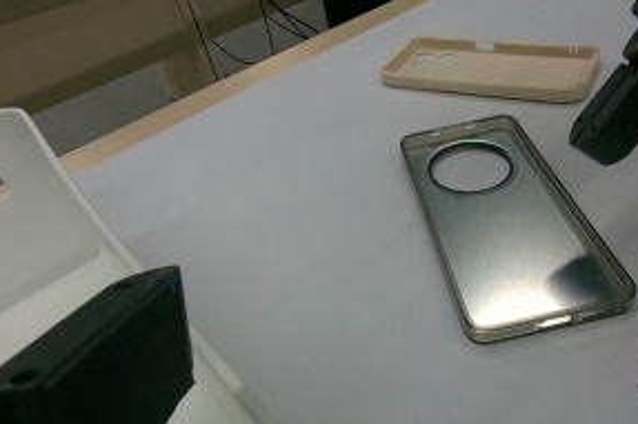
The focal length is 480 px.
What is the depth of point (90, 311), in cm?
7.3
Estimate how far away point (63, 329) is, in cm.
6.7
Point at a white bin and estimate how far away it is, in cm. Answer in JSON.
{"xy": [5, 238], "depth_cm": 26.4}
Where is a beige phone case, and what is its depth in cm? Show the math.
Pixel: (490, 69)
Opposite edges: (386, 64), (594, 76)
Apparent size = √((594 − 386)² + (76 − 64)²) = 208 px
Physical size ≈ 17.2 cm
Distance from the camera = focal length × physical size / apparent size = 480 × 17.2 / 208 = 39.7 cm
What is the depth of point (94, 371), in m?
0.064
